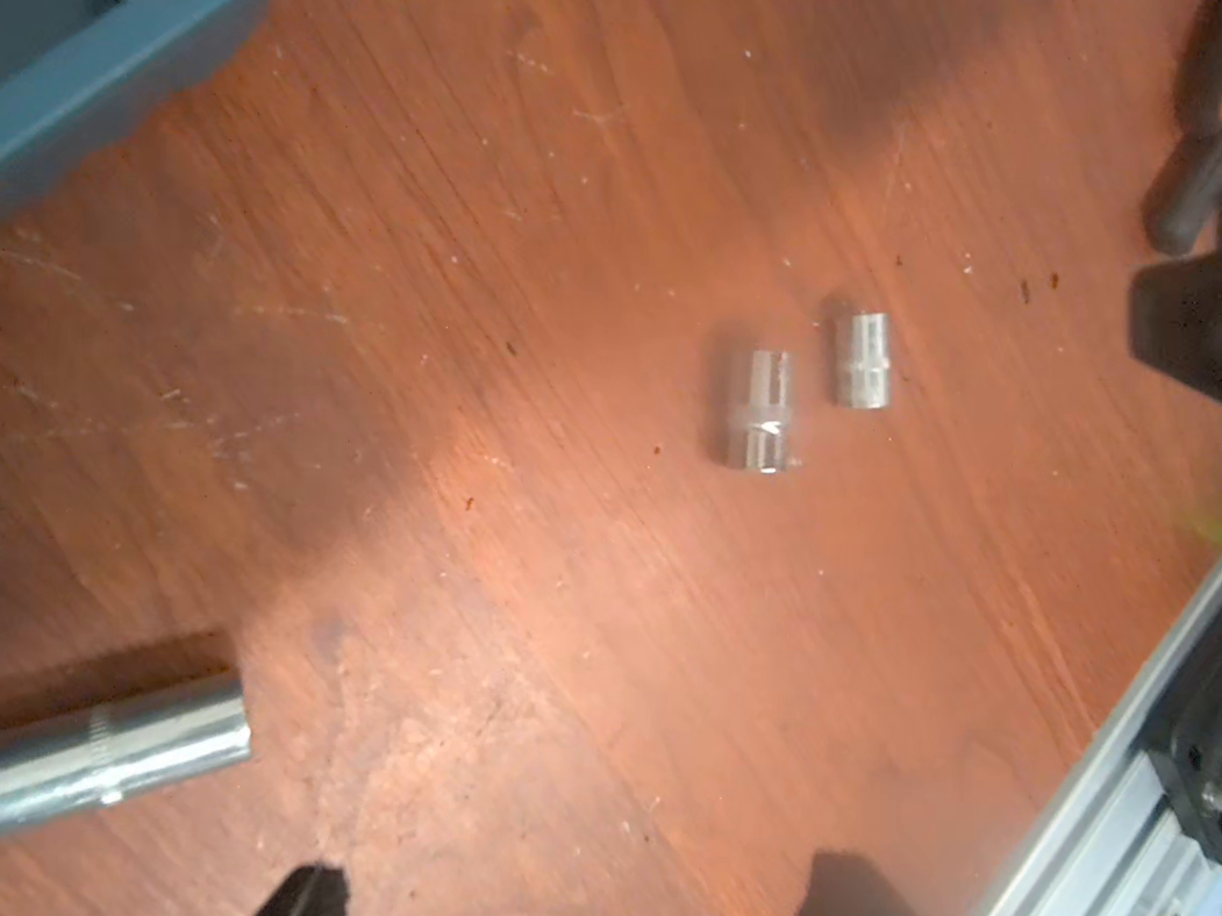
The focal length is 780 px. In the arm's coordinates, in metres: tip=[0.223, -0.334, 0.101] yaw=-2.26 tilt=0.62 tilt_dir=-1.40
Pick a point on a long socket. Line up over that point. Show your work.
Long socket: at (90, 757)
Where the gripper would land: (422, 670)
Error right in the image ≈ -0.061 m
Error up in the image ≈ -0.003 m
Image right, in the arm's axes = (cos(yaw), sin(yaw)) = (cos(-2.26), sin(-2.26)) = (-0.636, -0.772)
Image up, in the arm's axes = (-sin(yaw), cos(yaw)) = (0.772, -0.636)
Move = error right · image right + error up · image up = -0.061 · (-0.636, -0.772) + (-0.003) · (0.772, -0.636) = (0.036, 0.049) m
Goal = tip + move = (0.223, -0.334) + (0.036, 0.049) = (0.259, -0.285) m
Distance to move = √(0.036² + 0.049²) = 0.061 m
Already lined up (within 0.02 m)? 0.061 ≥ 0.02, so no
